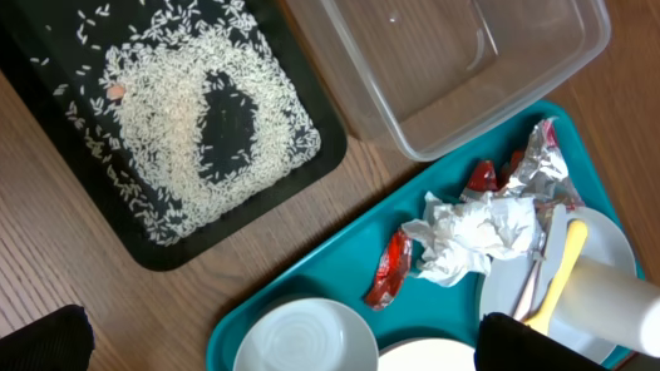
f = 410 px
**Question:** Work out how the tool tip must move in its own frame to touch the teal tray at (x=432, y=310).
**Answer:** 14.4 cm right / 21.2 cm down / 23.1 cm forward

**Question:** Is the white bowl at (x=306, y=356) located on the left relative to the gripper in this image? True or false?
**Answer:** false

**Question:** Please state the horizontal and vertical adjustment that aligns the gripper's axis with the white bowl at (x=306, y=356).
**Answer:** 2.1 cm right / 23.3 cm down

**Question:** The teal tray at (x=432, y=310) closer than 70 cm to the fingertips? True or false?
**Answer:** true

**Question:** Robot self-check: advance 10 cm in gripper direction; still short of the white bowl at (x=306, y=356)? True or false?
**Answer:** true

